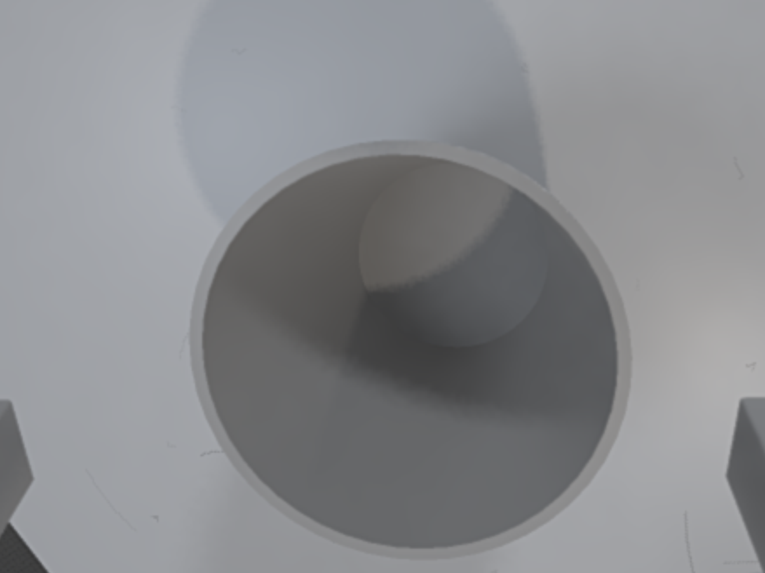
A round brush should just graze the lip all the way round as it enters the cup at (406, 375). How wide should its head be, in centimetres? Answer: 9 cm
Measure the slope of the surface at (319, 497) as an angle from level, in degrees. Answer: 82 deg
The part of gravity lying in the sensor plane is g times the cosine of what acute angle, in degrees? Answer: 69 deg
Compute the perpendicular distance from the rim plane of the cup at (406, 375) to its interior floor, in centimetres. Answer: 8 cm
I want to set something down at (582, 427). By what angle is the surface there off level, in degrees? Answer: 81 deg
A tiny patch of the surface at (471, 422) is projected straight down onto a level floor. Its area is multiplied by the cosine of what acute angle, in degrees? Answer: 79 deg
